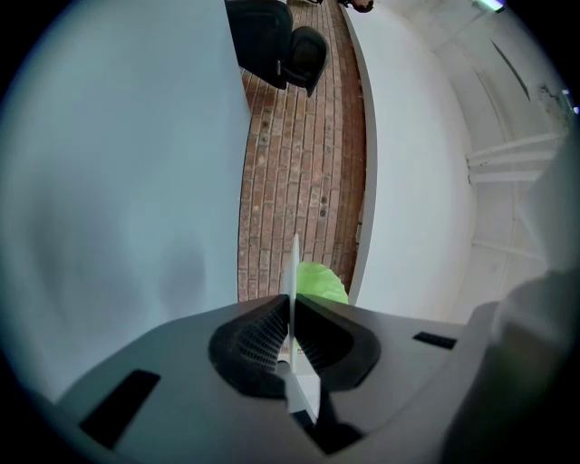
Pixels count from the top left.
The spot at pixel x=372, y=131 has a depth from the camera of 57.8 centimeters.
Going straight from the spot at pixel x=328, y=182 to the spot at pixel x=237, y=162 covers 45.9 centimeters.
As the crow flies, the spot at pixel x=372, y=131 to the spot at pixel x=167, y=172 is 88.2 centimeters.
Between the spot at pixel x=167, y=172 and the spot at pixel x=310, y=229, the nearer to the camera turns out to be the spot at pixel x=167, y=172.
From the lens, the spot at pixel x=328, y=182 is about 68.8 centimeters away.
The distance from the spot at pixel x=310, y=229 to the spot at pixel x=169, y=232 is 60.5 centimeters.
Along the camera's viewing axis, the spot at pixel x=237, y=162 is 53.9 centimeters out.
